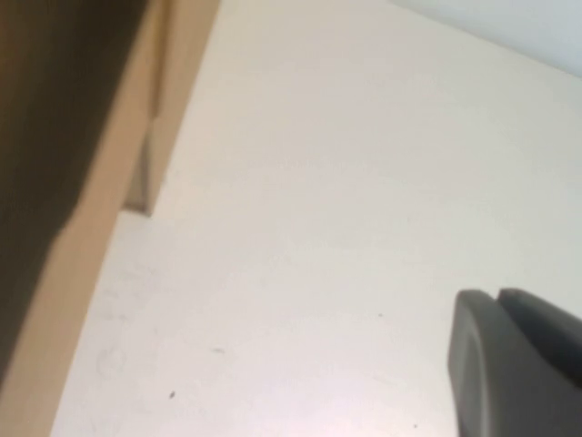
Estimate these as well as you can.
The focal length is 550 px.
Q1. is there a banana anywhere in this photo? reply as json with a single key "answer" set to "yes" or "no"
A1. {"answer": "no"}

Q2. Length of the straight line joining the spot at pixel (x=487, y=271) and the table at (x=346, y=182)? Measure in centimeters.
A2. 15.8cm

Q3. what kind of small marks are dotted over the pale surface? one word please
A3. specks

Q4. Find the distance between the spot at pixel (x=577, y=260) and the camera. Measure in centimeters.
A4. 54.9cm

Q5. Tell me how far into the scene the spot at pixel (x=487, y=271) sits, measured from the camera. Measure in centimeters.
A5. 52.3cm

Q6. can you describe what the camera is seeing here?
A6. a pale, mostly bare surface fills most of the view, with a few small dark marks on it. along the left there's a brown, cardboard-like object with a dark area beside its edge. a dark grey part, probably the gripper, pokes in at the lower right.

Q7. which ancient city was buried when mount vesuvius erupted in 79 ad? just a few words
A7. pompeii, in roman italy

